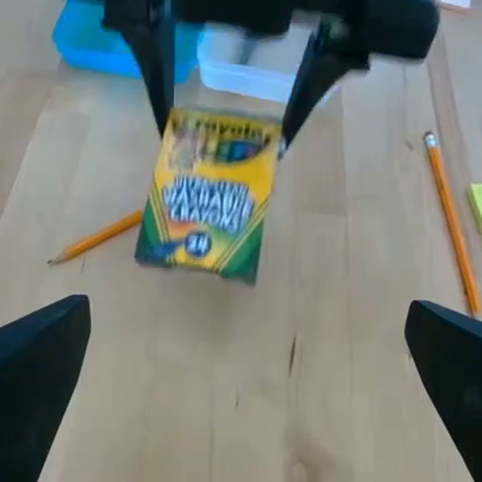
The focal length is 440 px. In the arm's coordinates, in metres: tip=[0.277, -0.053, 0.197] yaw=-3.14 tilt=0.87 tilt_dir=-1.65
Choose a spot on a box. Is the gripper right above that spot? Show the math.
Box: pixel (209, 194)
Spot straight below the gripper: (198, 426)
Error right in the image ≈ -0.003 m
Error up in the image ≈ 0.111 m
Image right, in the arm's axes = (cos(yaw), sin(yaw)) = (cos(-3.14), sin(-3.14)) = (-1.000, -0.002)
Image up, in the arm's axes = (-sin(yaw), cos(yaw)) = (0.002, -1.000)
Move = error right × image right + error up × image up = -0.003 × (-1.000, -0.002) + 0.111 × (0.002, -1.000) = (0.003, -0.111) m
Target = tip + move = (0.277, -0.053) + (0.003, -0.111) = (0.280, -0.164) m
Distance to move = √(0.003² + (-0.111)²) = 0.111 m
Lined up (within 0.02 m)? 0.111 ≥ 0.02, so no
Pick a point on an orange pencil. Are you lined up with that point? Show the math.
Orange pencil: pixel (97, 238)
Spot straight below the gripper: (198, 426)
Error right in the image ≈ -0.083 m
Error up in the image ≈ 0.135 m
Image right, in the arm's axes = (cos(yaw), sin(yaw)) = (cos(-3.14), sin(-3.14)) = (-1.000, -0.002)
Image up, in the arm's axes = (-sin(yaw), cos(yaw)) = (0.002, -1.000)
Move = error right × image right + error up × image up = -0.083 × (-1.000, -0.002) + 0.135 × (0.002, -1.000) = (0.083, -0.135) m
Target = tip + move = (0.277, -0.053) + (0.083, -0.135) = (0.360, -0.188) m
Distance to move = √(0.083² + (-0.135)²) = 0.158 m
Lined up (within 0.02 m)? 0.158 ≥ 0.02, so no
